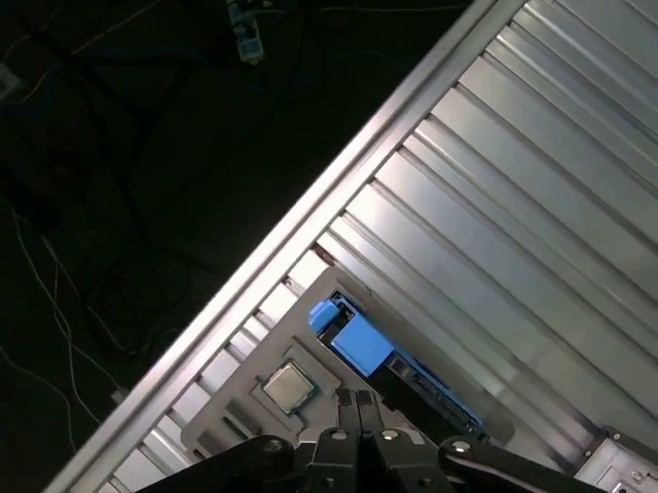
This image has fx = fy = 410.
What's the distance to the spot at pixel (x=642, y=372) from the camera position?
Measured from the camera, the spot at pixel (x=642, y=372) is 13.8 inches away.
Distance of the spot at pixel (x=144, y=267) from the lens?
Relative to the camera, the spot at pixel (x=144, y=267) sits at a depth of 47.3 inches.
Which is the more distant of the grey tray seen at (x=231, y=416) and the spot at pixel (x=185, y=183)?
Comparing how far the grey tray seen at (x=231, y=416) and the spot at pixel (x=185, y=183) are from the camera, the farther is the spot at pixel (x=185, y=183).
